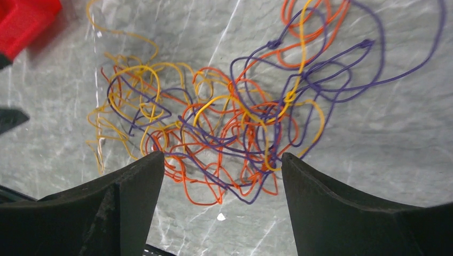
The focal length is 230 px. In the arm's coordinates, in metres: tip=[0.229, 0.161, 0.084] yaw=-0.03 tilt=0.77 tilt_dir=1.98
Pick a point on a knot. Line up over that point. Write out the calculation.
Knot: at (272, 45)
Where the gripper would land: (255, 133)
Offset right in the picture: about 0.014 m
Offset up in the picture: about 0.078 m
Picture right, in the arm's axes = (cos(yaw), sin(yaw)) = (cos(-0.03), sin(-0.03)) = (1.000, -0.030)
Picture up, in the arm's axes = (-sin(yaw), cos(yaw)) = (0.030, 1.000)
Move = offset right * picture right + offset up * picture up = 0.014 * (1.000, -0.030) + 0.078 * (0.030, 1.000) = (0.016, 0.078) m
Goal = tip + move = (0.229, 0.161) + (0.016, 0.078) = (0.245, 0.239) m
Distance to move = sqrt(0.016^2 + 0.078^2) = 0.080 m
Already lined up (within 0.02 m)? 0.080 >= 0.02, so no
